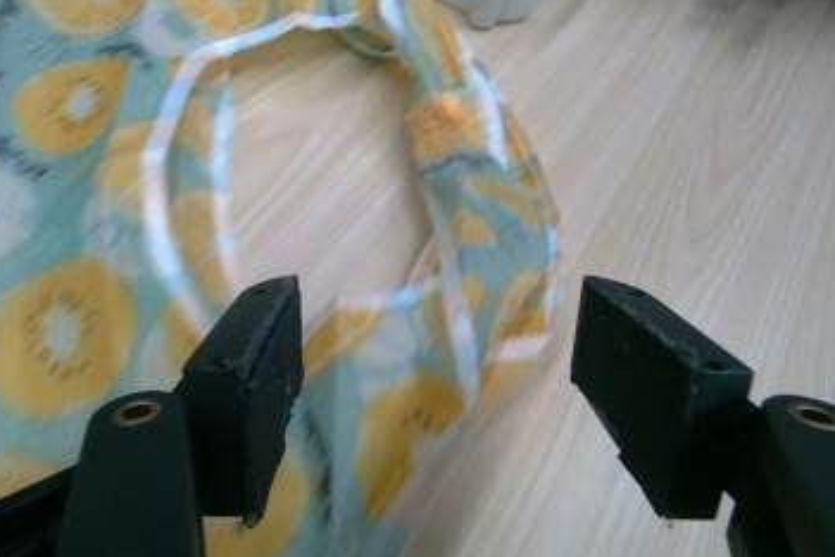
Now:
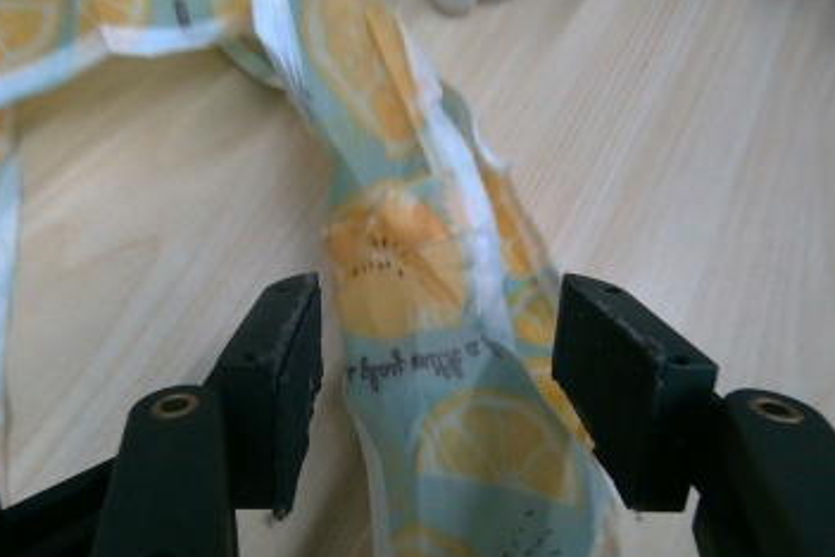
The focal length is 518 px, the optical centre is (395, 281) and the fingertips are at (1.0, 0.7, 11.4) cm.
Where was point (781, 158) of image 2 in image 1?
[687, 117]
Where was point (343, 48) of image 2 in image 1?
[424, 24]
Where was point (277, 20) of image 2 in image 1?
[391, 8]
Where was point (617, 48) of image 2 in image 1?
[585, 52]
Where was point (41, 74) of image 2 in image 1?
[259, 37]
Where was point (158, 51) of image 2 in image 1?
[320, 27]
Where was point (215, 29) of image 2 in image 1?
[350, 18]
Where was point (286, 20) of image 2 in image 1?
[395, 8]
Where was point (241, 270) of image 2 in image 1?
[353, 149]
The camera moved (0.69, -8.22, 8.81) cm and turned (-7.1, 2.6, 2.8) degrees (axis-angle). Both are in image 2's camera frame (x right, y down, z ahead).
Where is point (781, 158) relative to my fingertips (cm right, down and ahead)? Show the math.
Same point in image 1: (687, 117)
Lens distortion: small
Corrected for the turn = (687, 117) rotated by (7.1, -2.6, -2.8) degrees = (660, 34)
Parallax in y = 34 − 158 = -124 px
Pixels from centre = 34 − 281 = -247 px
Depth = (focal length × move down − pixels from centre × move ahead) / parallax = (518 × (-8.22) − (-247) × 8.81) / (-124) = (-4257.96 − (-2176.07)) / (-124) = -2081.89 / (-124) = 16.8 cm
Right of the camera ≈ 12.7 cm
Down from the camera ≈ -4.0 cm
From the fingertips = (right, down, depth) − fingertips = (12.7, -4.0, 16.8) − (1.0, 0.7, 11.4) = (11.7, -4.7, 5.4) cm
Would closing now pinch that exact spot? no
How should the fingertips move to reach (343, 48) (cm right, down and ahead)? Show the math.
Same point in image 1: (424, 24)
Lens distortion: small
Corrected for the turn = (424, 24) rotated by (7.1, -2.6, -2.8) degrees = (387, -62)
Parallax in y = -62 − 48 = -110 px
Pixels from centre = -62 − 281 = -343 px
Depth = (focal length × move down − pixels from centre × move ahead) / parallax = (518 × (-8.22) − (-343) × 8.81) / (-110) = (-4257.96 − (-3021.83)) / (-110) = -1236.13 / (-110) = 11.2 cm
Right of the camera = (x − centre x) × depth / focal length = (343 − 395) × 11.2 / 518 = -1.1 cm
Down from the camera = (y − centre y) × depth / focal length = (48 − 281) × 11.2 / 518 = -5.0 cm
From the fingertips = (right, down, depth) − fingertips = (-1.1, -5.0, 11.2) − (1.0, 0.7, 11.4) = (-2.1, -5.7, -0.2) cm
Would closing now pinch that exact spot? no
